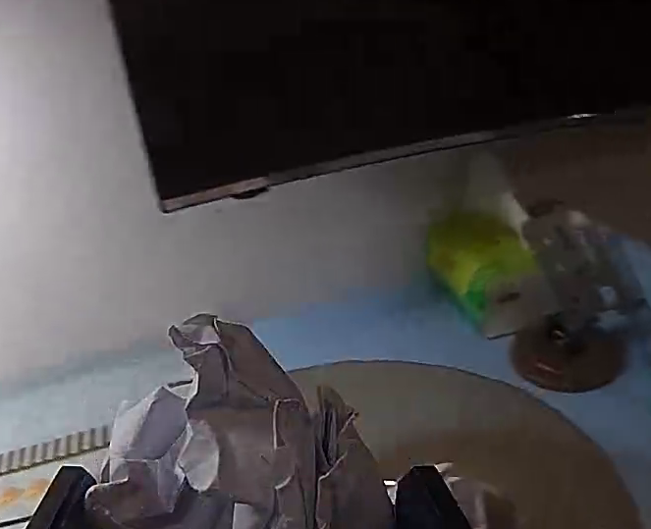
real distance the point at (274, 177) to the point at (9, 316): 281 mm
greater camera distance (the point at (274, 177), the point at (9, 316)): The point at (9, 316)
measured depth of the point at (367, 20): 391 mm
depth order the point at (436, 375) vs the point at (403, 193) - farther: The point at (403, 193)
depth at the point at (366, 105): 413 mm
